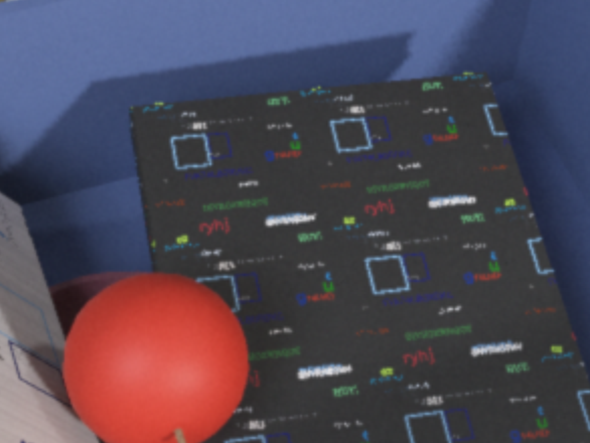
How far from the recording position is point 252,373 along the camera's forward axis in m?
0.47

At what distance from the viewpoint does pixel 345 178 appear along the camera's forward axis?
1.717 feet

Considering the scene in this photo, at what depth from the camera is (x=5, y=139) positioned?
1.849 ft

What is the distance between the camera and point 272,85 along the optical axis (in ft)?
1.96

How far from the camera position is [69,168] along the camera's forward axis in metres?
0.59
